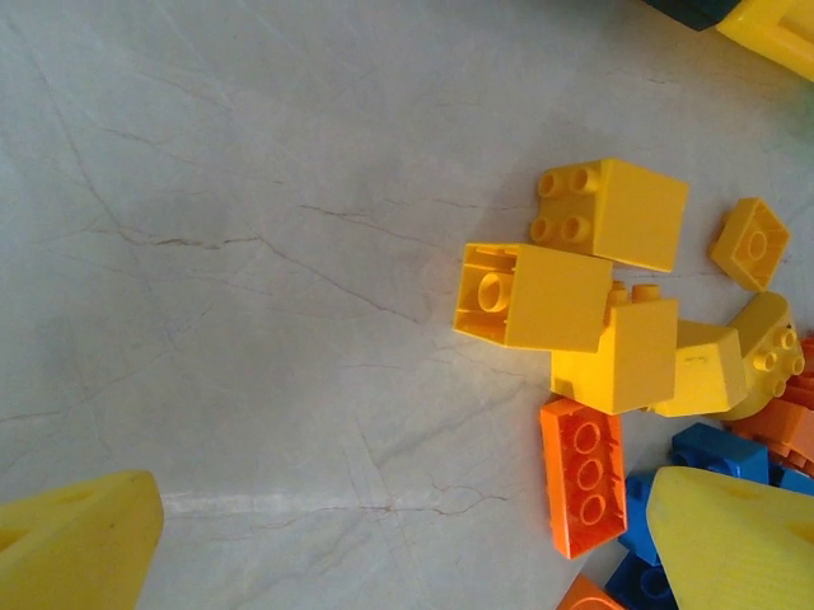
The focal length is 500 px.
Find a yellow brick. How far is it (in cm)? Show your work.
Position in the image: (608, 209)
Endpoints: (538, 193), (679, 224)
Span in pixels = sqrt((679 - 538)**2 + (224 - 193)**2) = 144 px
Real span ~ 5.0 cm
Depth = focal length * real span / span in pixels = 500 * 5.0 / 144 = 17.4 cm
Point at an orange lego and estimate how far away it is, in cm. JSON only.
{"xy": [580, 437], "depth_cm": 19.8}
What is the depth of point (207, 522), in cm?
15.1
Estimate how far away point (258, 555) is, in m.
0.159
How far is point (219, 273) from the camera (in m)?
0.144
